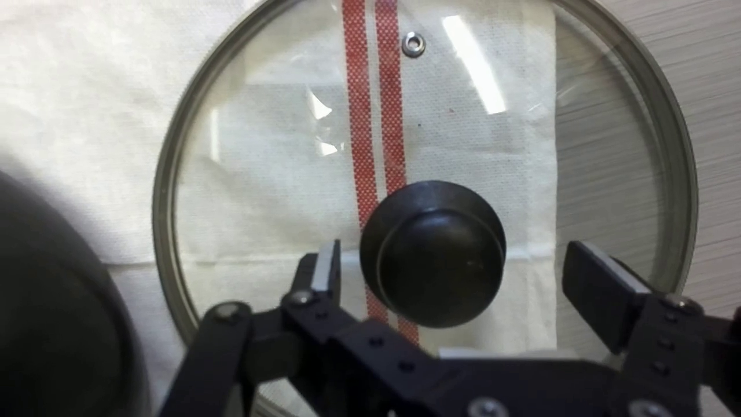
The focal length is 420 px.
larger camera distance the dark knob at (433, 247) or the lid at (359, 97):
the lid
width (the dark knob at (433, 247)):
0.05 meters
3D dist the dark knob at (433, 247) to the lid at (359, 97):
0.08 meters
